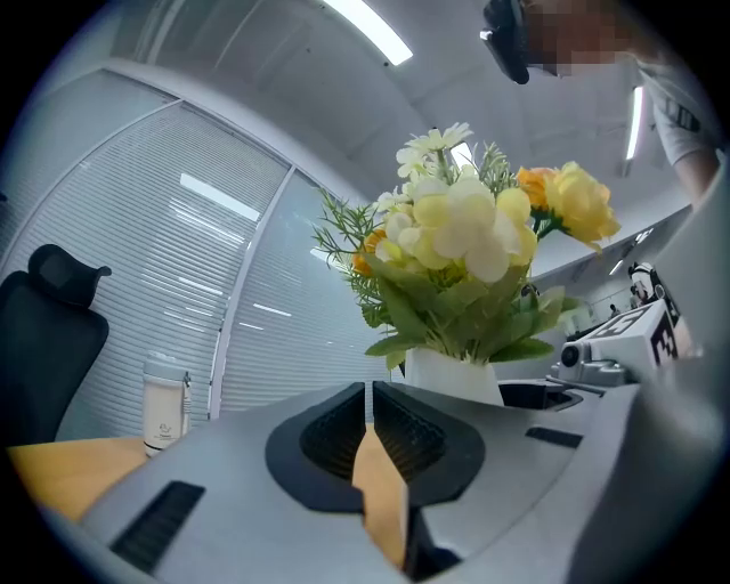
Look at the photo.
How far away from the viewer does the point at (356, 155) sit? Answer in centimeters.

204.3

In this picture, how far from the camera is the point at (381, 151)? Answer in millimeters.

2009

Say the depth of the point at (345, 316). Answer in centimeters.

106.5

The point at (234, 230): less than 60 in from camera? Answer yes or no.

yes

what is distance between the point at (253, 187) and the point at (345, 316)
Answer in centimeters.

96.9

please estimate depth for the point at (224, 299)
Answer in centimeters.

56.2

